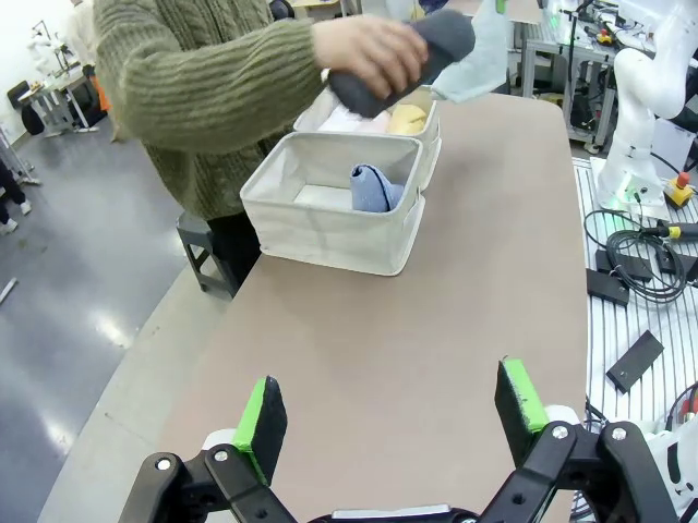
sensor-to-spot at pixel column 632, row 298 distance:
71.3 cm
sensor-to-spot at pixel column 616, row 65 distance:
74.0 cm
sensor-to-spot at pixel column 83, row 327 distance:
182.9 cm
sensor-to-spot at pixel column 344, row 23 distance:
37.3 cm
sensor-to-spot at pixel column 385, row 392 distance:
53.4 cm
